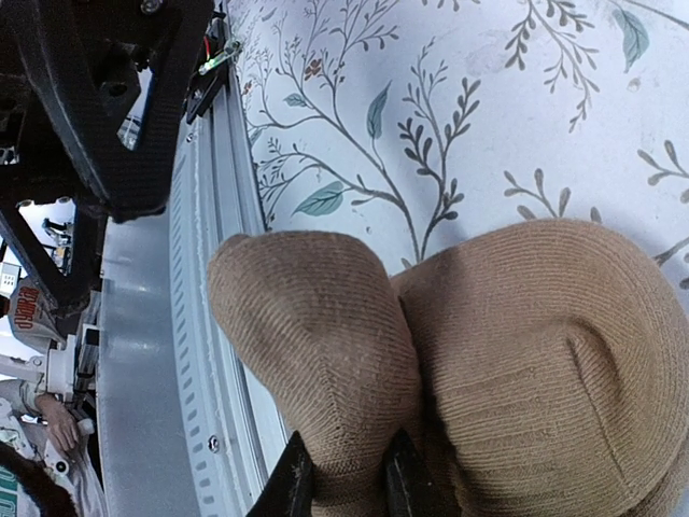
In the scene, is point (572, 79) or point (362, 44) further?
point (362, 44)

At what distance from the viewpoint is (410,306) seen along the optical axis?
0.099 meters

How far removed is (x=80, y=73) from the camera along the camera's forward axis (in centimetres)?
6.1

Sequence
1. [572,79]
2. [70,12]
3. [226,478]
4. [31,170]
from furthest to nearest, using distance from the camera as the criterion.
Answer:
[226,478]
[31,170]
[572,79]
[70,12]

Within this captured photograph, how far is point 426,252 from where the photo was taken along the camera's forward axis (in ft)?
0.379

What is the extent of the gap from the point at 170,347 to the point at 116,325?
246 mm

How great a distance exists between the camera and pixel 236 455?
16.3 cm

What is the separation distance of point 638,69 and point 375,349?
0.108m

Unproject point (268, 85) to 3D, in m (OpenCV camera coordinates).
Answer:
(-0.054, -0.119, 0.234)

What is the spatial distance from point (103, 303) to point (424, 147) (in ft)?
2.024

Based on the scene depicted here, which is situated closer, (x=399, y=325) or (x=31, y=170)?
(x=399, y=325)

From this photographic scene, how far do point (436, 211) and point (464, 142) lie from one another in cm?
2.5

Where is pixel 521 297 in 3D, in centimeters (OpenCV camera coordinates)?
(4.0, 1.0, 7.8)

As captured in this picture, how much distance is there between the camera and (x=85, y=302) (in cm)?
11.7

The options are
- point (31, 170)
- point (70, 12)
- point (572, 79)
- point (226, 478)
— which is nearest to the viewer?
point (70, 12)

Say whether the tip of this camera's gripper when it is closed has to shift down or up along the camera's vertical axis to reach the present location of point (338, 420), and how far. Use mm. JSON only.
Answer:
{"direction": "up", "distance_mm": 17}

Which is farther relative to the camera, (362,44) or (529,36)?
(362,44)

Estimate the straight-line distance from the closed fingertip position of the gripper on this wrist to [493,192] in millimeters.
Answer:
84

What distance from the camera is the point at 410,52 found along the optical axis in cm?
14.1

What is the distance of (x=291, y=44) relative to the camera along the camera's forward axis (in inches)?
9.00

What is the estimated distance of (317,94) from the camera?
0.185 metres

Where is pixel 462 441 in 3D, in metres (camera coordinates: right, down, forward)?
(0.026, 0.041, 0.071)

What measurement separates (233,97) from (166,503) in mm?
337

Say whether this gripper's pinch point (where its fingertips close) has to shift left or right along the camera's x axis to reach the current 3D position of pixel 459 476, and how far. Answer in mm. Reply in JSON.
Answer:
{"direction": "right", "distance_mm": 24}

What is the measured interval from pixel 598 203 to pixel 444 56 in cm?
8.5

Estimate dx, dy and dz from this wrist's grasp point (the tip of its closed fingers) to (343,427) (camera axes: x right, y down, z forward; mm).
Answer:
(-2, -16, -21)

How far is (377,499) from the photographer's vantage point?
0.060m
